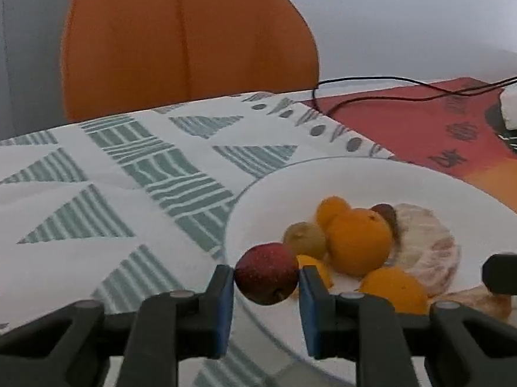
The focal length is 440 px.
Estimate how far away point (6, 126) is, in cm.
138.1
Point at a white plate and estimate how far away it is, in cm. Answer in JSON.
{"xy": [284, 197], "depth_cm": 27.9}
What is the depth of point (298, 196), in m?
0.29
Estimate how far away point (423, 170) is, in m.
0.32
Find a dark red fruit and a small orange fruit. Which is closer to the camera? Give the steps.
Dark red fruit: at (268, 269), depth ≈ 13.9 cm
Small orange fruit: at (359, 235), depth ≈ 24.3 cm
Compare the depths: 13.9 < 24.3
Answer: dark red fruit
